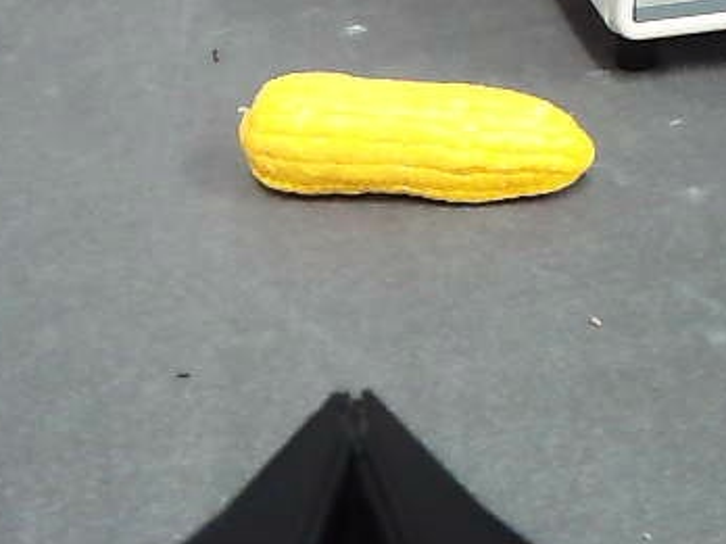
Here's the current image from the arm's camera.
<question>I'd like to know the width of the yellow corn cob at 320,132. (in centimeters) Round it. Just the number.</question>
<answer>4</answer>
